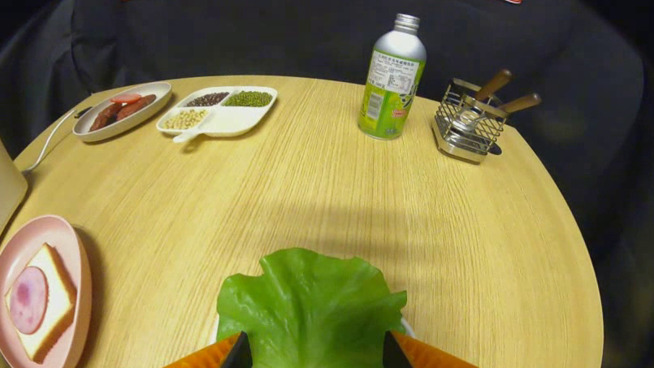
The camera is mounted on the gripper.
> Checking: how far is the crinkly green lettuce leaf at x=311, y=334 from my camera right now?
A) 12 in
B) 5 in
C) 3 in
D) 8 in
B
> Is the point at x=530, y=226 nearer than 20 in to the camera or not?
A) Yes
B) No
A
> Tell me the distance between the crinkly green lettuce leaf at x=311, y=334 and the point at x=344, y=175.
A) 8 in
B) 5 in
A
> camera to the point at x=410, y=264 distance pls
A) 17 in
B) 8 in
B
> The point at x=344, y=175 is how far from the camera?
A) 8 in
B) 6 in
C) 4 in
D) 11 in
D
